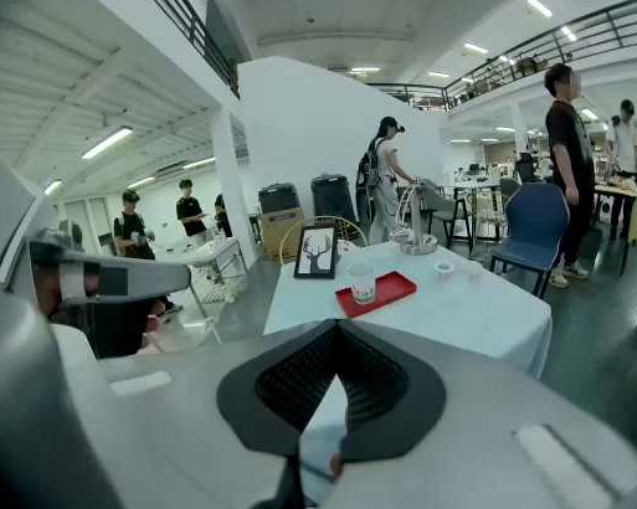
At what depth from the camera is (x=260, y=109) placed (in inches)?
106.82

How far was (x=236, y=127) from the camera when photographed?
2922 millimetres

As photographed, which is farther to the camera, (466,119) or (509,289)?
(466,119)

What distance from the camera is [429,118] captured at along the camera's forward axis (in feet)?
8.93

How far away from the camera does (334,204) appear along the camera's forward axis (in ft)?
8.95

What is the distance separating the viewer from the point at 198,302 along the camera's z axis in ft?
6.67

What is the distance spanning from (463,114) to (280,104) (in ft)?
14.20

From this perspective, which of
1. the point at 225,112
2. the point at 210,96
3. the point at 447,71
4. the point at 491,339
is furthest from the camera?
the point at 447,71

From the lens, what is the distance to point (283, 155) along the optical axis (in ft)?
9.66

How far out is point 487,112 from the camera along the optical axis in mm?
2381

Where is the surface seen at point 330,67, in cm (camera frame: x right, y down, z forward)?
(17.0, -469.5, 341.7)

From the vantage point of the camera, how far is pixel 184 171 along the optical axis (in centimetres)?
412.5

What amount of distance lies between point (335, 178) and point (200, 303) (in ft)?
7.84

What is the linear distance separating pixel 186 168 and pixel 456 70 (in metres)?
7.53

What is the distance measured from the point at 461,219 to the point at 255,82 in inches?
154.99

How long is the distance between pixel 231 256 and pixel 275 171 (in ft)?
5.46

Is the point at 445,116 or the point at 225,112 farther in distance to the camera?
the point at 445,116

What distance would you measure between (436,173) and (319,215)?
2.50 meters

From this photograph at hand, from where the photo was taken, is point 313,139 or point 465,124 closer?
point 313,139

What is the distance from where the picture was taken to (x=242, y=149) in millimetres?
3716

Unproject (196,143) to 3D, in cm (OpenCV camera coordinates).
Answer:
(-290.4, -245.9, 358.3)

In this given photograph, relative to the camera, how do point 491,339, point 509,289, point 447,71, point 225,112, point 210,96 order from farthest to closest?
point 447,71
point 225,112
point 210,96
point 509,289
point 491,339

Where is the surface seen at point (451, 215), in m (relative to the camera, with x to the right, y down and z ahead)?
(1.330, -0.370, 1.582)
